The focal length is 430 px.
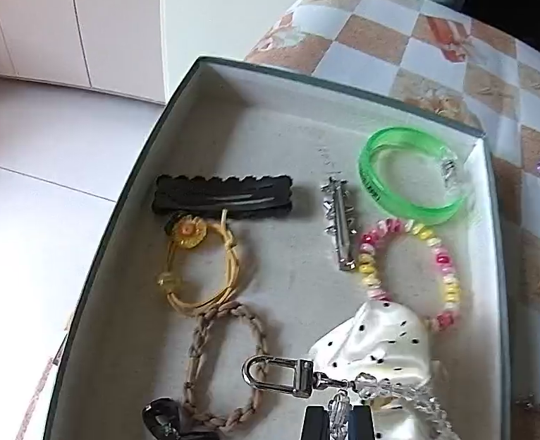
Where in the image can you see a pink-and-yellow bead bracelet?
(409,275)

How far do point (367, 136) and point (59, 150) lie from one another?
929 mm

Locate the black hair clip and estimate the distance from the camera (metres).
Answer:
(223, 194), 0.246 metres

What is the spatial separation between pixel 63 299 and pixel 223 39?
57.0 centimetres

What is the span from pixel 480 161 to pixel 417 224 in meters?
0.072

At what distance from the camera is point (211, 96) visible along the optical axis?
29.5 centimetres

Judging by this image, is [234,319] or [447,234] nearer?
[234,319]

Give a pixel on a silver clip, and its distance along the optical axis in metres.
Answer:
(339, 222), 0.245 metres

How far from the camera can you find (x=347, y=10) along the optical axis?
0.410m

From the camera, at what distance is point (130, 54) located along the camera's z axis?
2.918 feet

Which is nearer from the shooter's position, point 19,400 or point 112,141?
point 19,400

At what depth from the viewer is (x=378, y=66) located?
359mm

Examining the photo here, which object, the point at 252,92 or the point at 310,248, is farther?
the point at 252,92

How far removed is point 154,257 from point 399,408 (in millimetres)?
152

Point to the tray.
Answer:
[491, 248]

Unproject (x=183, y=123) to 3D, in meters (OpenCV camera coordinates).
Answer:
(-0.057, -0.064, 0.276)

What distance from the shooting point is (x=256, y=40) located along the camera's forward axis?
0.629 metres

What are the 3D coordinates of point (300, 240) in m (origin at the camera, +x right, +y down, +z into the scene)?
(0.017, 0.011, 0.243)

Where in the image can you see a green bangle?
(413,173)

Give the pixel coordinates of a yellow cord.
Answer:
(201,268)

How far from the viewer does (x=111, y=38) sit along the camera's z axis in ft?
2.833

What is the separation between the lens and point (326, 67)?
0.347 meters

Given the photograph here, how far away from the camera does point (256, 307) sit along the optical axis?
218 mm
